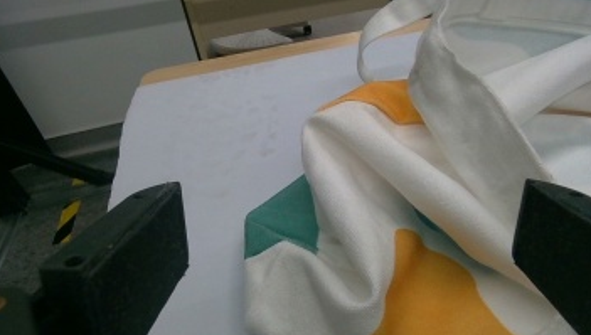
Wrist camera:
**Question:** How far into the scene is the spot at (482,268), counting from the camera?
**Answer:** About 175 mm.

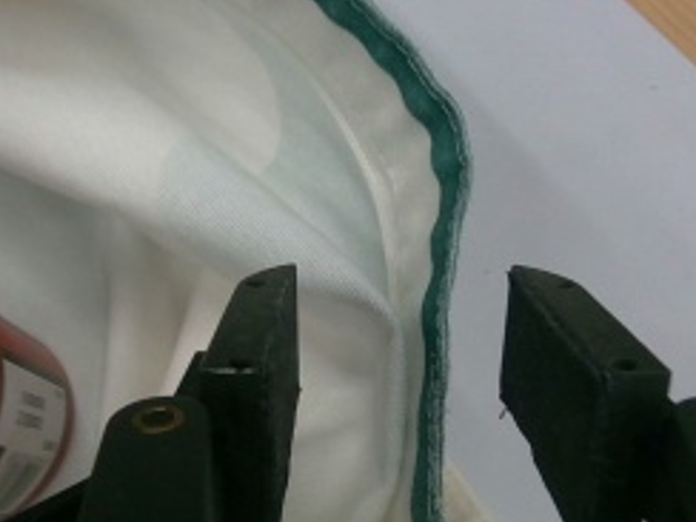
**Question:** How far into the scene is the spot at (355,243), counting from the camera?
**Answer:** About 217 mm.

